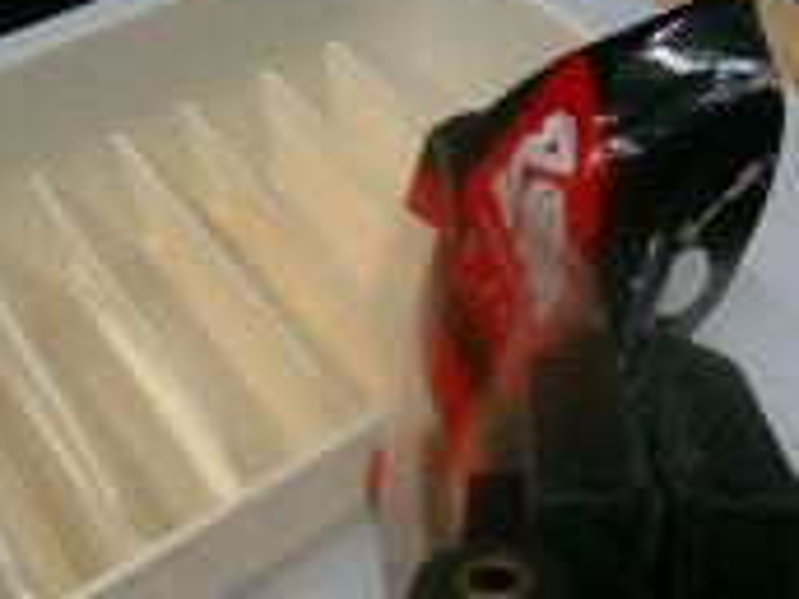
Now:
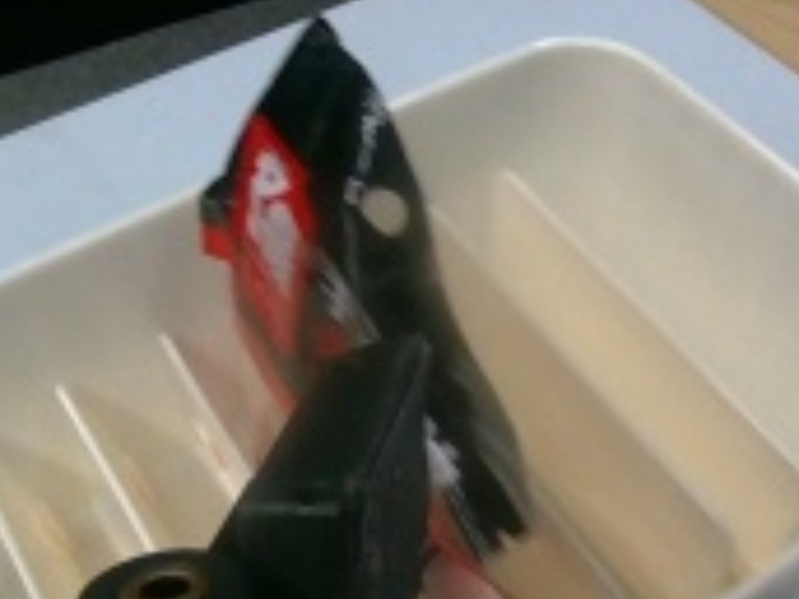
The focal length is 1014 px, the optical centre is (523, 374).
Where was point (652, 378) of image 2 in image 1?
hidden
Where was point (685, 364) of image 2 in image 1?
hidden
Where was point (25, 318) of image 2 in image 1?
out of view
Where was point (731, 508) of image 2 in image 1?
hidden
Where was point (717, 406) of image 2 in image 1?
hidden
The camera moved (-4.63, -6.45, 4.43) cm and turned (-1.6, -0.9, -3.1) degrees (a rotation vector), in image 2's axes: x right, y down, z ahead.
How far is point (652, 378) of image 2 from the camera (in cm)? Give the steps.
Same point in image 1: hidden, so can't triangulate
Depth by eye ≈ 26.5 cm
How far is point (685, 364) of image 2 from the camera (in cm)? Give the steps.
Same point in image 1: hidden, so can't triangulate
Depth by eye ≈ 25.4 cm
